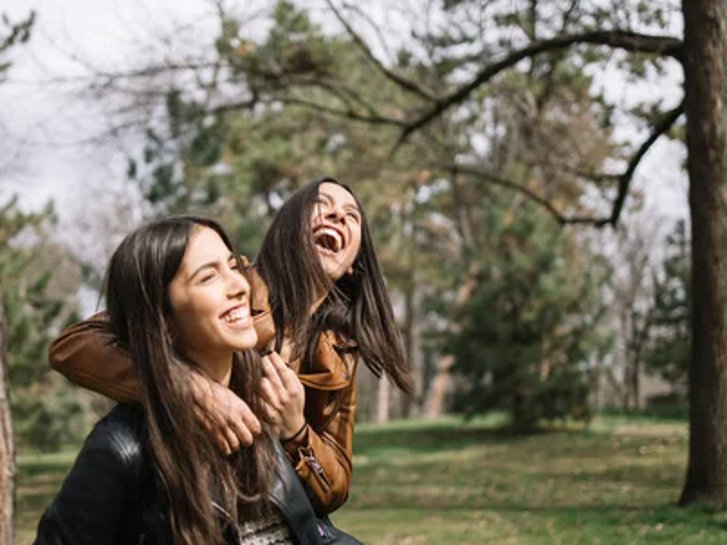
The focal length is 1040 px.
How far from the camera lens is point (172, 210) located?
2156cm

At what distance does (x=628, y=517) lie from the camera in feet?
31.0

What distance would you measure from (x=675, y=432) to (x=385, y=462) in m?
4.43

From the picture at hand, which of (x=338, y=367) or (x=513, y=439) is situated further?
(x=513, y=439)

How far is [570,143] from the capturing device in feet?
90.8

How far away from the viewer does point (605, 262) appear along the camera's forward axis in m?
17.8

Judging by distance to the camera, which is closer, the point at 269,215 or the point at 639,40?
the point at 639,40

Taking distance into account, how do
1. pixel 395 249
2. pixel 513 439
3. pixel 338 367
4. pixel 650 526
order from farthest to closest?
pixel 395 249 > pixel 513 439 > pixel 650 526 > pixel 338 367

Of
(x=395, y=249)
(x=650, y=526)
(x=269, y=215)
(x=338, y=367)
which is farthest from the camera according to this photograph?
(x=395, y=249)

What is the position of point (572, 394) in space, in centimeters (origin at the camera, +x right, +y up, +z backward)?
(343, -200, -1726)

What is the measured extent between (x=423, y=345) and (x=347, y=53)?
574 cm

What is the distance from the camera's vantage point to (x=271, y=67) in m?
14.2

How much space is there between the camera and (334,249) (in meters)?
3.14

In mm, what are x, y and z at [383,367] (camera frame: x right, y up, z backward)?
(60, -291, -3197)

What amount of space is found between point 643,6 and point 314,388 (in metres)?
9.06

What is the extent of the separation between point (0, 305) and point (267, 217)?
63.0 ft

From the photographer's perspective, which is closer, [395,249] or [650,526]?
[650,526]

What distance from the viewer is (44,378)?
20794mm

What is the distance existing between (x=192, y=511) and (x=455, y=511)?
907 cm

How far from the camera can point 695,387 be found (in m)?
9.21

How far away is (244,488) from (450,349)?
15724mm

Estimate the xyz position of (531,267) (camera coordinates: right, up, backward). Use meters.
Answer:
(2.78, 0.07, -17.41)

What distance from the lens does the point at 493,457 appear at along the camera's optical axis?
15803mm
